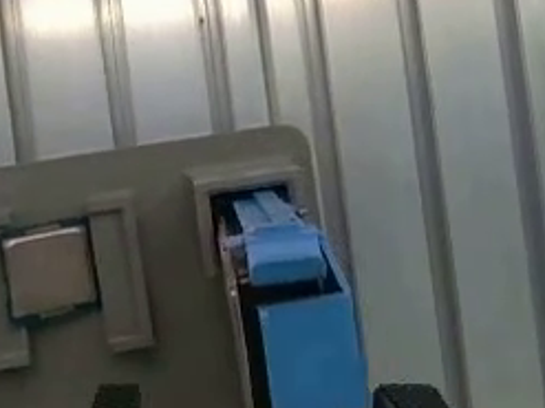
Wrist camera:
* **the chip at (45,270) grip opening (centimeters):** 3.1
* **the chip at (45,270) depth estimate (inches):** 13.1
